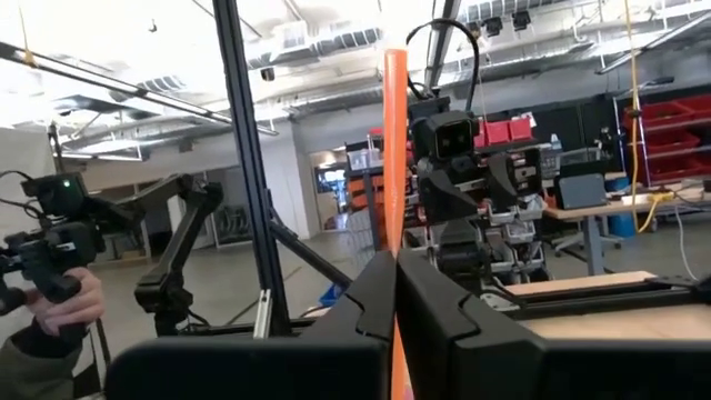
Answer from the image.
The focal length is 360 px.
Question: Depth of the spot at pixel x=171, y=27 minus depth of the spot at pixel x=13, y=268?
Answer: 2.98 metres.

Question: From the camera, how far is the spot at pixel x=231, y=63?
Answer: 0.66 metres.

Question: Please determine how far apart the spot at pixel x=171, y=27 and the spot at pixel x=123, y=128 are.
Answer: 2.06 metres.

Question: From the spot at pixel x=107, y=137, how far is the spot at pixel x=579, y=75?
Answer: 6.41 metres.

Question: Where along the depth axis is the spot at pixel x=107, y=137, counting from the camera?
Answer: 4.94 metres.

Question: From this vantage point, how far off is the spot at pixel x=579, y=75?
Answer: 4.58 metres.

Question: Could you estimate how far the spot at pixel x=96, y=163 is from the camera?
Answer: 5.05 metres.

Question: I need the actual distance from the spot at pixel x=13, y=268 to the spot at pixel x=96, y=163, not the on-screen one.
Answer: 5.62 metres.

